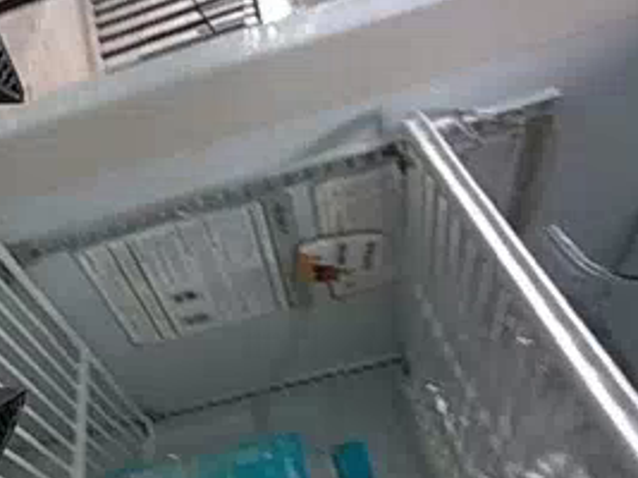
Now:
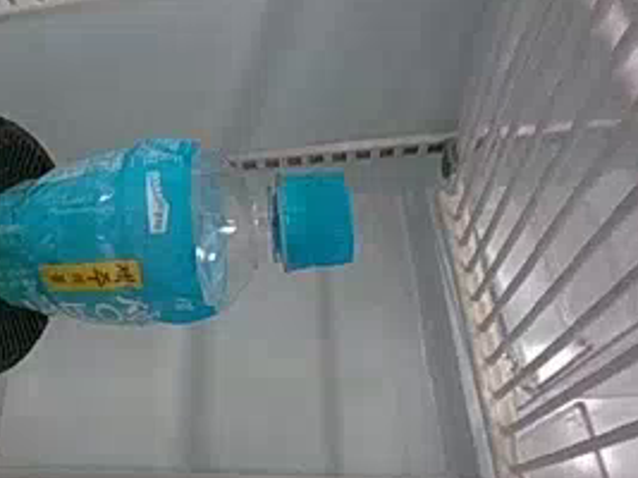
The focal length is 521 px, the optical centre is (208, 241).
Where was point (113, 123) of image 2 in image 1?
[207, 378]
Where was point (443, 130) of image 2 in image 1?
[397, 351]
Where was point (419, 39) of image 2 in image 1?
[372, 319]
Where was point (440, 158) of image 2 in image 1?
[400, 367]
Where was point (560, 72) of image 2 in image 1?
[437, 357]
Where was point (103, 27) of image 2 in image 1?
[208, 339]
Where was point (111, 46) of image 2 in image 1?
[211, 346]
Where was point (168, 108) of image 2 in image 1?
[240, 366]
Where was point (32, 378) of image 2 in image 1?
out of view
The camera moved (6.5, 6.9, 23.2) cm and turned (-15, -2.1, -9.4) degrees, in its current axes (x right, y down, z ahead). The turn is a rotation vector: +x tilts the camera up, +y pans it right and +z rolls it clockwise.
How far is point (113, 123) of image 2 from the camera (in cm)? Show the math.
Same point in image 1: (207, 378)
Lens distortion: small
Corrected for the turn = (207, 378) rotated by (15, 2.1, 9.4) degrees = (215, 239)
Shift in y = 239 − 123 = 116 px
Pixels from centre = 239 − 241 = -2 px
Depth = (focal length × move down − pixels from centre × move ahead) / shift = (521 × 6.9 − (-2) × 23.2) / 116 = (3594.9 − (-46.4)) / 116 = 3641.3 / 116 = 31.4 cm
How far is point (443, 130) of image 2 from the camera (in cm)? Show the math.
Same point in image 1: (397, 351)
Lens distortion: small
Corrected for the turn = (397, 351) rotated by (15, 2.1, 9.4) degrees = (404, 244)
Shift in y = 244 − 130 = 114 px
Pixels from centre = 244 − 241 = 3 px
Depth = (focal length × move down − pixels from centre × move ahead) / shift = (521 × 6.9 − 3 × 23.2) / 114 = (3594.9 − 69.6) / 114 = 3525.3 / 114 = 30.9 cm
